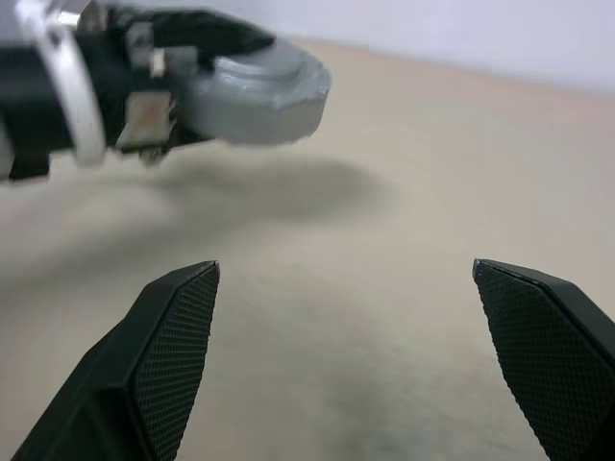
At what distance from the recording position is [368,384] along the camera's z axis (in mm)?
172

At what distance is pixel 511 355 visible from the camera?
0.085 m

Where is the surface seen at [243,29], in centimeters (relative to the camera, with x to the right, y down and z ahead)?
(-3.1, -10.5, 19.5)

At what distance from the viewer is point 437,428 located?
152 mm

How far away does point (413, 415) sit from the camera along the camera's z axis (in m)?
0.159

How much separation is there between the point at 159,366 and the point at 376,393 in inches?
5.04

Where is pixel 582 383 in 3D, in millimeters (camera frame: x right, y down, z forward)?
(47, 26, 64)

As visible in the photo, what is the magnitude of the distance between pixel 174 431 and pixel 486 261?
3.28 inches

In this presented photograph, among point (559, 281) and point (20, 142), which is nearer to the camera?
point (559, 281)

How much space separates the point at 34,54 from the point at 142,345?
0.157 meters

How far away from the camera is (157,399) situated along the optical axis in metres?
0.064

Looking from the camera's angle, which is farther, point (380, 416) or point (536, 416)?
point (380, 416)

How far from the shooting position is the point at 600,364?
0.061 m

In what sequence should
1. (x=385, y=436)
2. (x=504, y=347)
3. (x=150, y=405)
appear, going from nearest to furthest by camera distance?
(x=150, y=405), (x=504, y=347), (x=385, y=436)

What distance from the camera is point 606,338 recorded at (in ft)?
0.205

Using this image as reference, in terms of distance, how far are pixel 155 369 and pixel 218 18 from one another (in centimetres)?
18.2

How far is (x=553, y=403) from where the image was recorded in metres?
0.071

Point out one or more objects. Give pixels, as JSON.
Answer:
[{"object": "tabletop", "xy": [346, 259]}]
